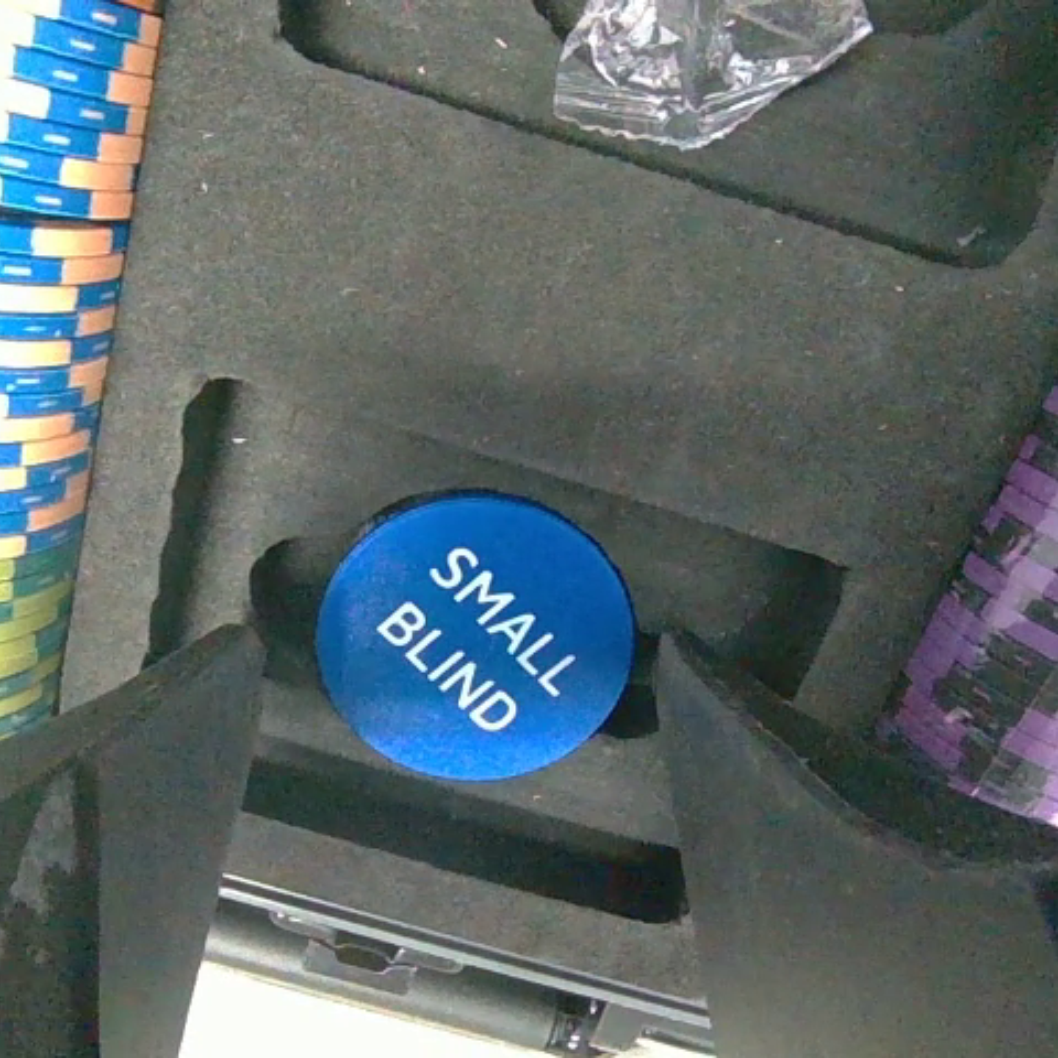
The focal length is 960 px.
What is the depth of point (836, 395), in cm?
12.0
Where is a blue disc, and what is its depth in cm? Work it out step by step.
Pixel: (474, 622)
Edges: (318, 637), (635, 637)
Span in pixels = 635 - 318 = 317 px
Actual span ≈ 4.9 cm
Distance = focal length * actual span / span in pixels = 960 * 4.9 / 317 = 14.8 cm
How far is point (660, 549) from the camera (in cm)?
14.2
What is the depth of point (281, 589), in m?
0.15
